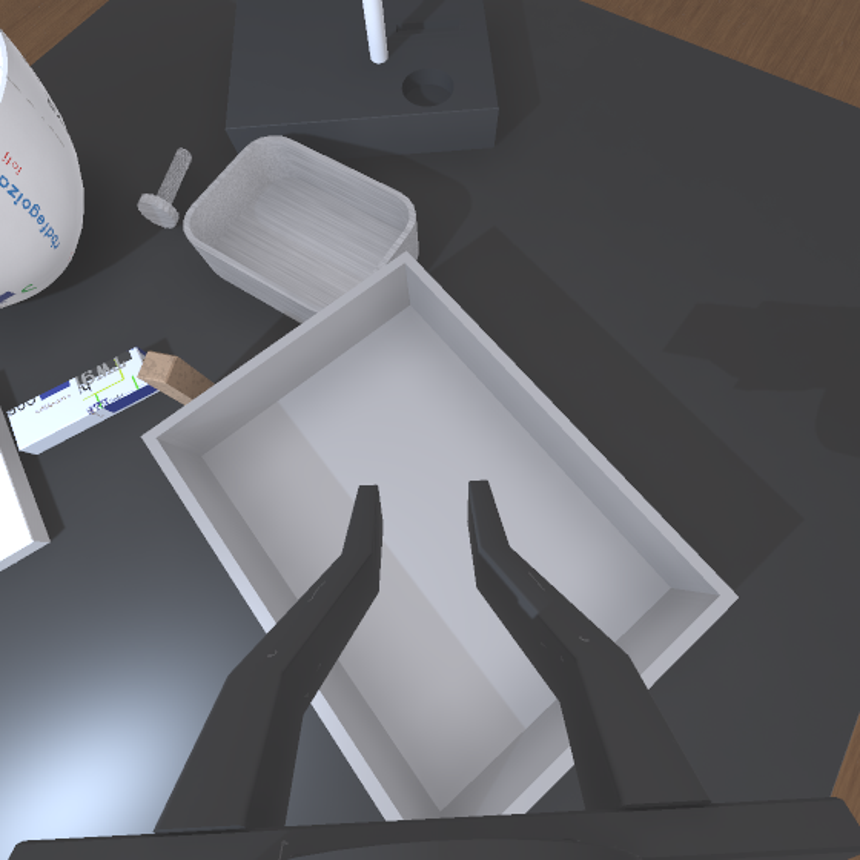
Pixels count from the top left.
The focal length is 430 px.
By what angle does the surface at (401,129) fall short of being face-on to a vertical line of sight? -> 90 deg.
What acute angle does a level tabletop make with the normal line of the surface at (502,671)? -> 90 deg.
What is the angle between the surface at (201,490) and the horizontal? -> 90 deg.
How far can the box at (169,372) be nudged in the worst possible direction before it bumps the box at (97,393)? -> 2.7 cm.
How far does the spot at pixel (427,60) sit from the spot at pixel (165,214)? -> 21.7 cm.
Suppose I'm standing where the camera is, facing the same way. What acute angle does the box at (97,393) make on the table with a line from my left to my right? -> 31 deg.
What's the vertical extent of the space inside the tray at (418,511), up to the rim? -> 4.3 cm.
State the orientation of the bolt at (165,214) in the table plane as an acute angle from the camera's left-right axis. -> 78 deg.
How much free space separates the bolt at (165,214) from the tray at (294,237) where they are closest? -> 2.8 cm.
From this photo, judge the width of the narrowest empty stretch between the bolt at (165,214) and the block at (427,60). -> 3.4 cm.
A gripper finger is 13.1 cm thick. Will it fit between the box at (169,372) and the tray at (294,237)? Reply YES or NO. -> NO.
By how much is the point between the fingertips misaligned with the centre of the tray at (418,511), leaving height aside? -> 0.8 cm.
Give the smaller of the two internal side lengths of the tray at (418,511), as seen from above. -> 16.0 cm.
